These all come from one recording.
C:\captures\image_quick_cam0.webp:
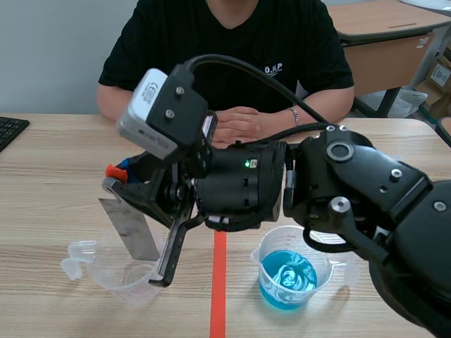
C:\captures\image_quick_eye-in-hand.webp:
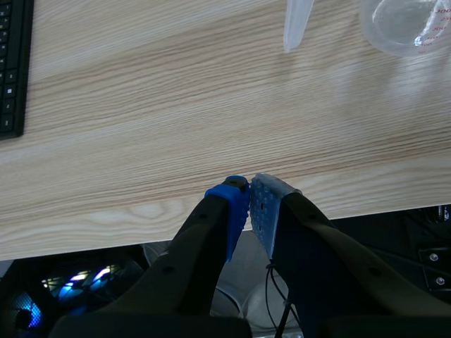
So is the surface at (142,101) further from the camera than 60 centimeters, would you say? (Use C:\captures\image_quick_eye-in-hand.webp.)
nope

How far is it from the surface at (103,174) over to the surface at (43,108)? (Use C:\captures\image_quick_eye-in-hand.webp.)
~12.1 centimeters

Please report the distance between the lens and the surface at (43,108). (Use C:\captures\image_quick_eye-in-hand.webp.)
Roughly 31.5 centimeters.

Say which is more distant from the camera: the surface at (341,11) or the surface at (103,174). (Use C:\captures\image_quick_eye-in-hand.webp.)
The surface at (103,174) is further.

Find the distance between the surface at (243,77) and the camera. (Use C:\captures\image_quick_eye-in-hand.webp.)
The camera is 24.9 centimeters from the surface at (243,77).

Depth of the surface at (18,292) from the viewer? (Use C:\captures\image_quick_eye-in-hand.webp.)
Depth: 60.5 centimeters.

